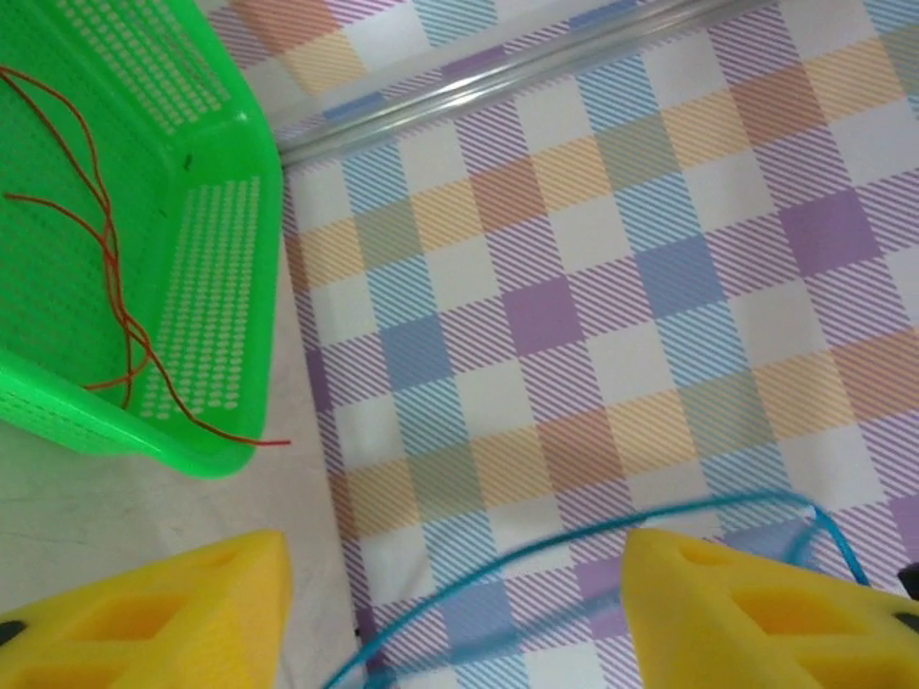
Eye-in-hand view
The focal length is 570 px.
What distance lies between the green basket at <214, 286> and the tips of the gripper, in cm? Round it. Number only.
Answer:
41
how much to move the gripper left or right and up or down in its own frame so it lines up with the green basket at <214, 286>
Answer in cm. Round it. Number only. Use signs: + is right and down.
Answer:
-19, 8
